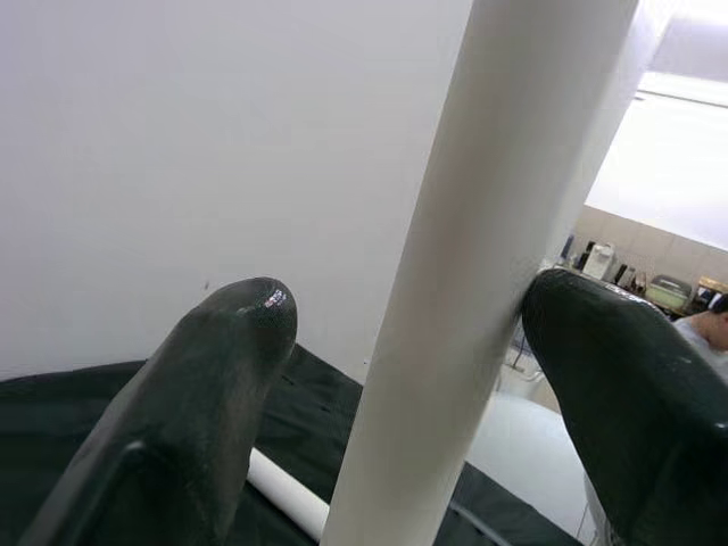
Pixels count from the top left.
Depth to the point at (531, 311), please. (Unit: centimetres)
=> It's 9.1 centimetres away.
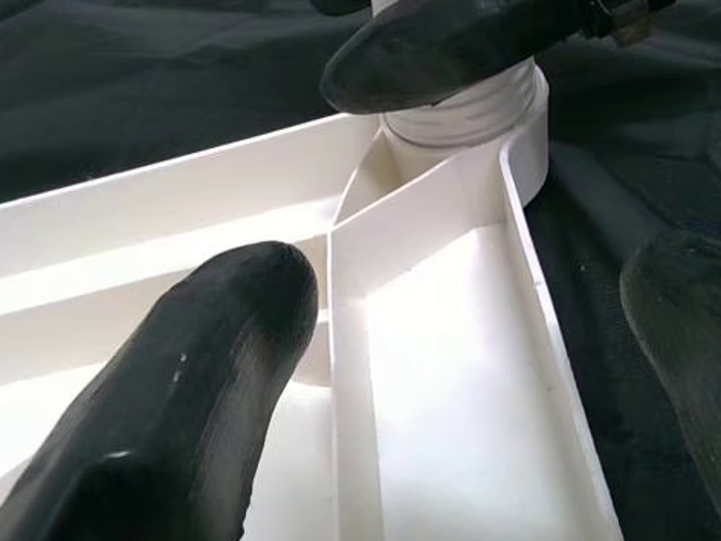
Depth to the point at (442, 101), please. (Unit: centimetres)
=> It's 15.6 centimetres away.
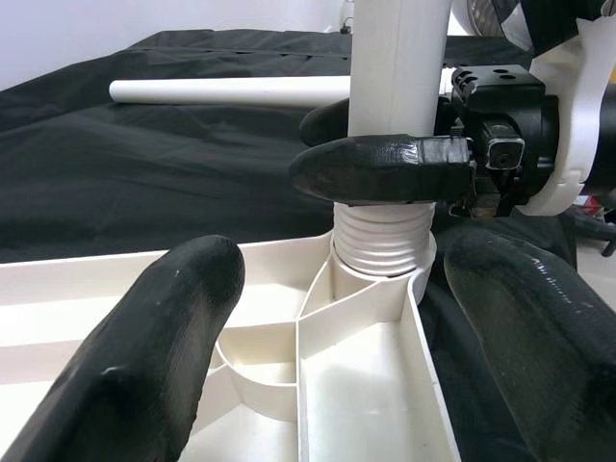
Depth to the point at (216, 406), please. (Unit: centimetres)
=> It's 15.9 centimetres away.
